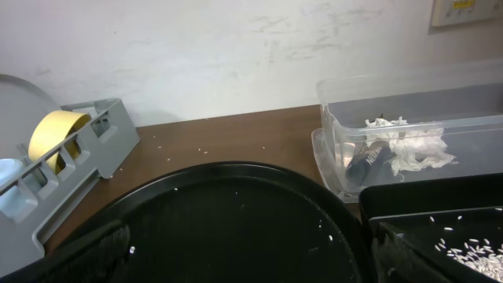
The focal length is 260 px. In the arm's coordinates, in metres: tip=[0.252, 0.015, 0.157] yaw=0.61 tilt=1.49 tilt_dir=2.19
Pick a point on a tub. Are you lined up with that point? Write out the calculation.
Tub: pixel (409, 99)
Spot straight below the gripper: below the image
Error right in the image ≈ 0.256 m
Error up in the image ≈ 0.346 m
Image right, in the arm's axes = (cos(yaw), sin(yaw)) = (cos(0.61), sin(0.61)) = (0.820, 0.573)
Image up, in the arm's axes = (-sin(yaw), cos(yaw)) = (-0.573, 0.820)
Move = error right × image right + error up × image up = 0.256 × (0.820, 0.573) + 0.346 × (-0.573, 0.820) = (0.012, 0.430) m
Target = tip + move = (0.252, 0.015) + (0.012, 0.430) = (0.264, 0.445) m
Length of the move = √(0.012² + 0.430²) = 0.430 m
Lined up (within 0.02 m)? 0.430 ≥ 0.02, so no
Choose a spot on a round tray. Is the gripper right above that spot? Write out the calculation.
Round tray: pixel (235, 220)
Spot straight below the gripper: below the image
Error right in the image ≈ -0.045 m
Error up in the image ≈ 0.167 m
Image right, in the arm's axes = (cos(yaw), sin(yaw)) = (cos(0.61), sin(0.61)) = (0.820, 0.573)
Image up, in the arm's axes = (-sin(yaw), cos(yaw)) = (-0.573, 0.820)
Move = error right × image right + error up × image up = -0.045 × (0.820, 0.573) + 0.167 × (-0.573, 0.820) = (-0.133, 0.111) m
Target = tip + move = (0.252, 0.015) + (-0.133, 0.111) = (0.119, 0.126) m
Length of the move = √((-0.133)² + 0.111²) = 0.173 m
Lined up (within 0.02 m)? 0.173 ≥ 0.02, so no
